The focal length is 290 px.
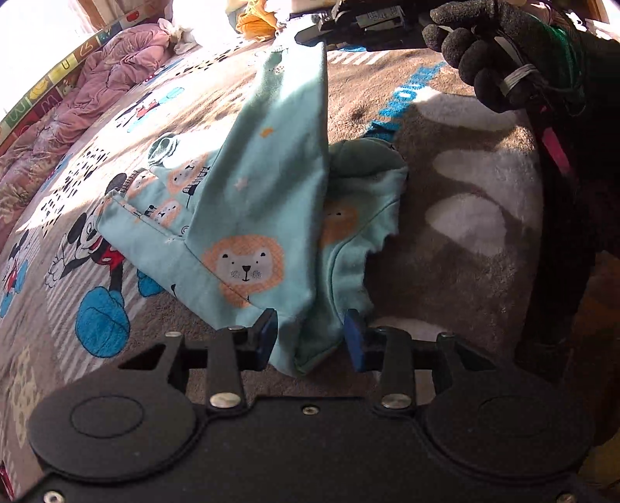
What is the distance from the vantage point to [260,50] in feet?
1.92

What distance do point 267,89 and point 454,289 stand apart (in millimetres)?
226

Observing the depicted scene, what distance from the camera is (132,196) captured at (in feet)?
1.10

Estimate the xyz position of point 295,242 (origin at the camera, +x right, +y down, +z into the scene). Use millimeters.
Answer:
(-11, -5, 200)

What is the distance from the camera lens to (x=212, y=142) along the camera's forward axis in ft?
1.01

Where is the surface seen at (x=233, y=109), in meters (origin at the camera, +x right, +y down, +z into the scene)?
(-0.125, -0.223, 0.409)

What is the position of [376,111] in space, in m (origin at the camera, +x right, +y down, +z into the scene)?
(0.074, -0.158, 0.298)

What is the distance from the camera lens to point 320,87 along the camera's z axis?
0.21m

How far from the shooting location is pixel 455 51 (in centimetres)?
16.0

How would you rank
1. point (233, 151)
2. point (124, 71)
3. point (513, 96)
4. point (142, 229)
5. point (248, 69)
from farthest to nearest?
1. point (124, 71)
2. point (248, 69)
3. point (142, 229)
4. point (233, 151)
5. point (513, 96)

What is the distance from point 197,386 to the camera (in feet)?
0.56

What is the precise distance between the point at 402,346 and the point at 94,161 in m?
0.80

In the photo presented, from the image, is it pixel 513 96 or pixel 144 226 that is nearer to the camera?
pixel 513 96

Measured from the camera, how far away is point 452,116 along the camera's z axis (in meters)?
0.26

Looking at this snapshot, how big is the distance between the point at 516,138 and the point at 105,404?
35.5cm

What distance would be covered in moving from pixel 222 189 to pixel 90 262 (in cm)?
24.6

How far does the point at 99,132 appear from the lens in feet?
2.41

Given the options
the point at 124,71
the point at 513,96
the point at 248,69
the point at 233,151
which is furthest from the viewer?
the point at 124,71

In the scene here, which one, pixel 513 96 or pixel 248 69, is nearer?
pixel 513 96

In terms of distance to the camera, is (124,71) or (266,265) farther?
(124,71)

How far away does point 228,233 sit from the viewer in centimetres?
22.4

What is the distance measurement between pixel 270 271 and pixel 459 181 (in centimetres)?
17.2

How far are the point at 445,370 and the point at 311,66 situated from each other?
0.24 meters
